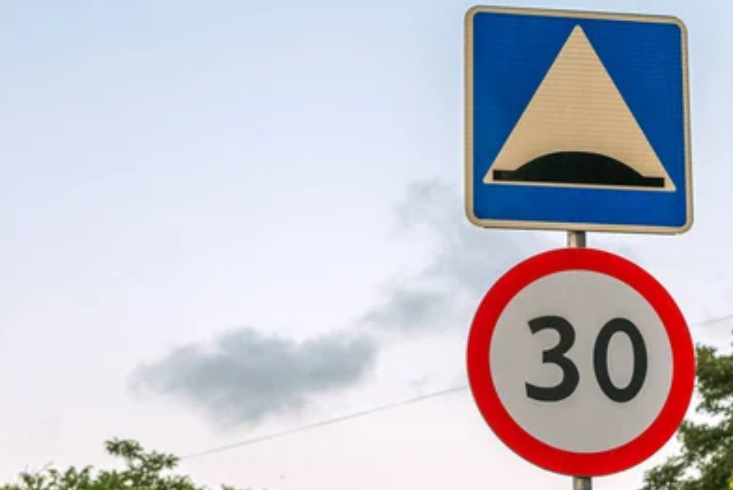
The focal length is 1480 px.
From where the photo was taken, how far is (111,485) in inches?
1125

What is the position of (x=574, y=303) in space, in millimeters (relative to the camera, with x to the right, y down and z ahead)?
(526, 148, 3710)

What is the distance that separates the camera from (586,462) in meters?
3.59

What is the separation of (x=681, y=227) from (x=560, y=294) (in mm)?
442

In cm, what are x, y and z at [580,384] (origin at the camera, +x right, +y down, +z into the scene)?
(53, 35, 365)

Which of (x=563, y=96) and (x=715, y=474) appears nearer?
(x=563, y=96)

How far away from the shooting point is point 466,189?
154 inches

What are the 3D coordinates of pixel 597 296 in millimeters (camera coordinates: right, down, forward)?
(585, 130, 3721)

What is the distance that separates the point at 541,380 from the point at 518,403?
0.08m

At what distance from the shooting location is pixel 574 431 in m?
3.61

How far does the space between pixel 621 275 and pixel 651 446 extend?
1.44 feet

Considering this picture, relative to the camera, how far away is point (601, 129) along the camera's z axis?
13.1ft

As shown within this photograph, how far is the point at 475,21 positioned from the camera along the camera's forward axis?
4.06m

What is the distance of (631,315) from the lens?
374cm

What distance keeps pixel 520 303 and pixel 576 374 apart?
0.23 m

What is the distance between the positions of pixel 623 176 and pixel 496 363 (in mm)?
657

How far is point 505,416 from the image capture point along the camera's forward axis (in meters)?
3.62

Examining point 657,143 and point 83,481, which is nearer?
point 657,143

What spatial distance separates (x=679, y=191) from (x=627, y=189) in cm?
15

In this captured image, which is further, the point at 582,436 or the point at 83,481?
the point at 83,481

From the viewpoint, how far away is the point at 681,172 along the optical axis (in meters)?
3.99
